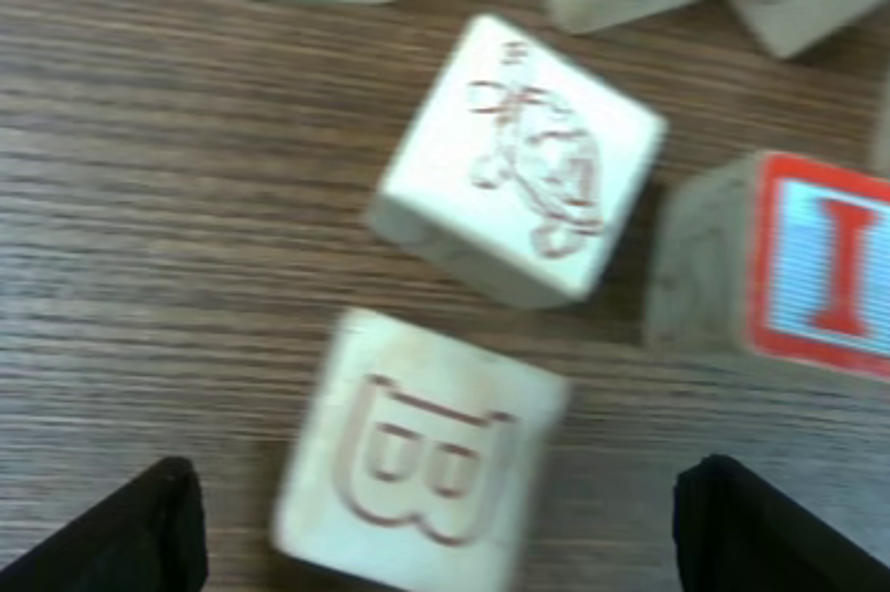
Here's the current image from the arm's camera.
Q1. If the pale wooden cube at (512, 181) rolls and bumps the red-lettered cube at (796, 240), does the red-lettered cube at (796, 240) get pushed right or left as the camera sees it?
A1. right

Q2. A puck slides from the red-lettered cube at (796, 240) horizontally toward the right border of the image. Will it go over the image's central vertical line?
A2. no

